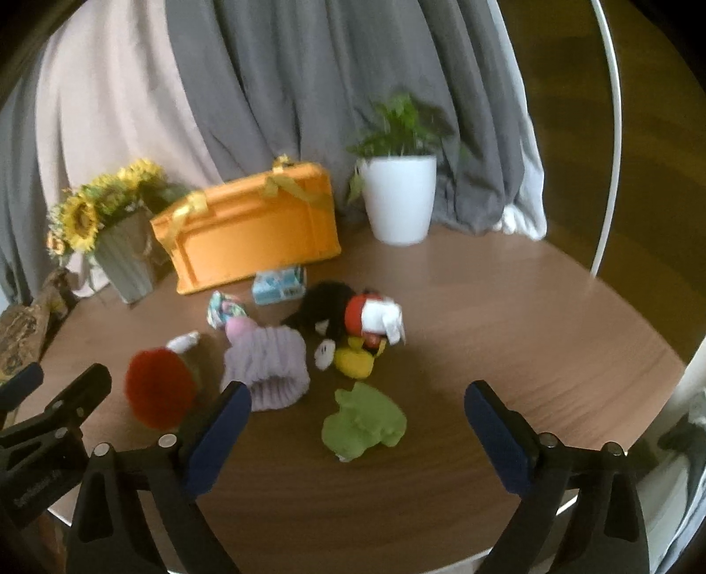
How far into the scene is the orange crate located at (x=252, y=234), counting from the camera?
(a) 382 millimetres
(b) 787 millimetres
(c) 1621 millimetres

a

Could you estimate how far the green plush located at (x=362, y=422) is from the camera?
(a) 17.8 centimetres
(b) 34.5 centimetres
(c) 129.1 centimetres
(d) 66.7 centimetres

a

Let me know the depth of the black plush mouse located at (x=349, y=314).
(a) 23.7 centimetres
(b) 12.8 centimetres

a

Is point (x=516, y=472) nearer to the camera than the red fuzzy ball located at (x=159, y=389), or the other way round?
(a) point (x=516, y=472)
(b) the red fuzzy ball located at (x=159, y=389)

a

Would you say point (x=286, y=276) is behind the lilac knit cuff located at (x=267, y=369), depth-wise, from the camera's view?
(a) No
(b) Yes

b

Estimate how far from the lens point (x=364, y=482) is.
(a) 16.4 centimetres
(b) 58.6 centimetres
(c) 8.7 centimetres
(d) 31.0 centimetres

a

